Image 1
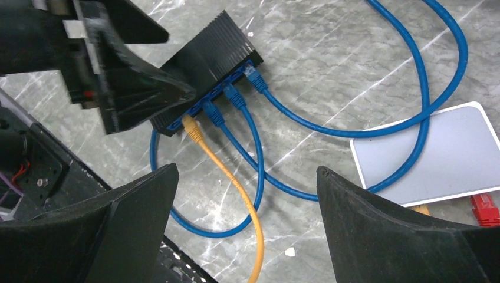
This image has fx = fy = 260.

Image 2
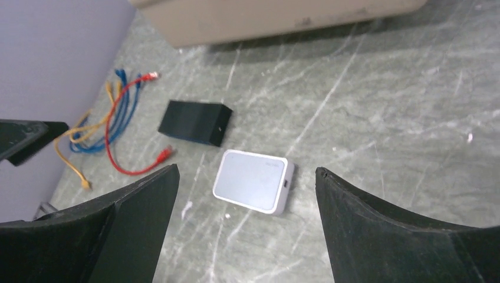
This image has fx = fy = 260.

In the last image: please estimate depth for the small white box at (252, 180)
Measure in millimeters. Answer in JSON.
{"answer_mm": 329}
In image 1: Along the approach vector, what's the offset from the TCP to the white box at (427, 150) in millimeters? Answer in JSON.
{"answer_mm": 44}
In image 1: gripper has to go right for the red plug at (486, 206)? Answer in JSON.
{"answer": true}
